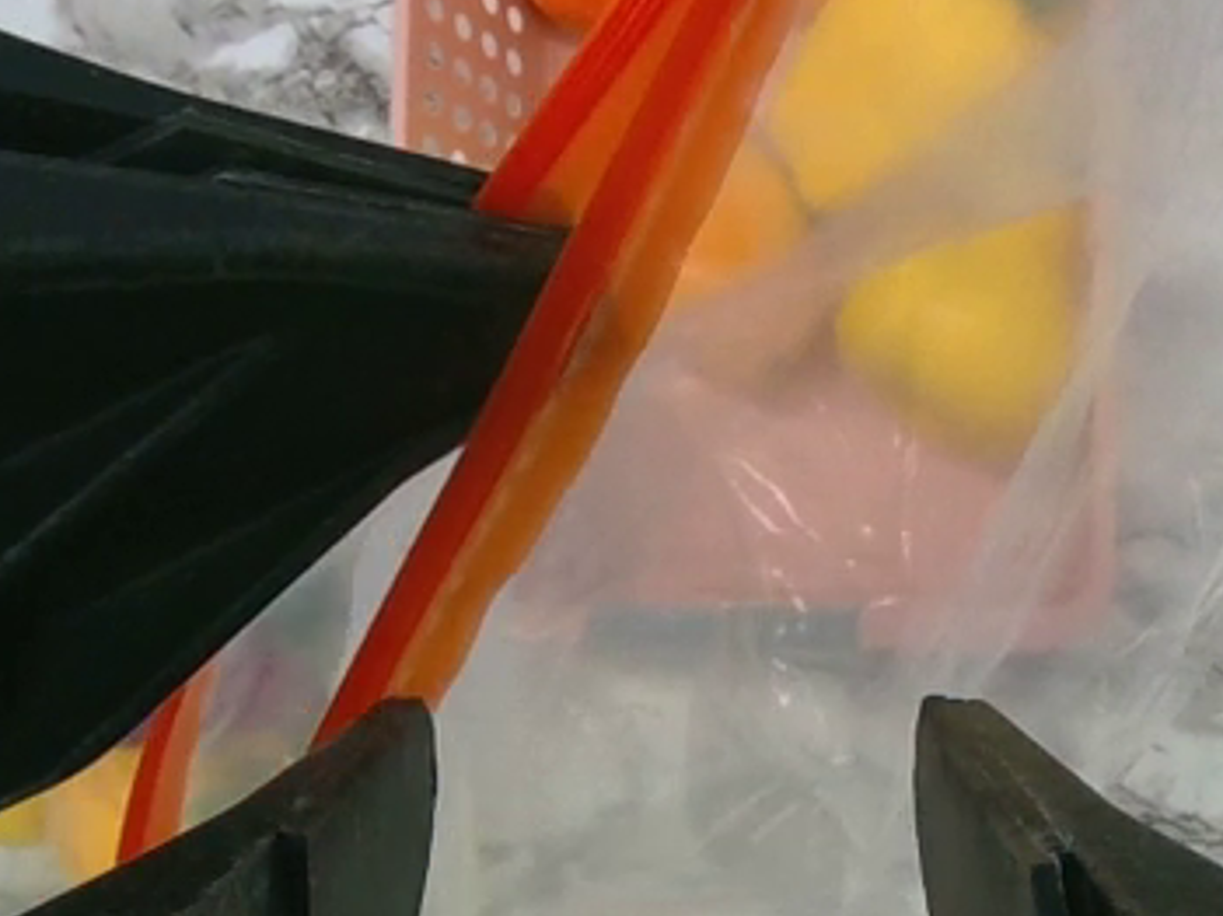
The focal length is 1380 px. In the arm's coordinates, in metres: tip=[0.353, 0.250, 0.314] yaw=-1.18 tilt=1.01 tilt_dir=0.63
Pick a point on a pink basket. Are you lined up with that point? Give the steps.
Pink basket: at (889, 529)
Spot straight below the gripper: (1027, 691)
Gap right in the picture ≈ -0.038 m
Gap up in the picture ≈ 0.049 m
Picture right, in the arm's axes = (cos(yaw), sin(yaw)) = (cos(-1.18), sin(-1.18)) = (0.381, -0.925)
Picture up, in the arm's axes = (-sin(yaw), cos(yaw)) = (0.925, 0.381)
Move = gap right · picture right + gap up · picture up = -0.038 · (0.381, -0.925) + 0.049 · (0.925, 0.381) = (0.031, 0.054) m
Goal = tip + move = (0.353, 0.250) + (0.031, 0.054) = (0.384, 0.304) m
Length of the move = √(0.031² + 0.054²) = 0.062 m
Lined up (within 0.02 m)? 0.062 ≥ 0.02, so no
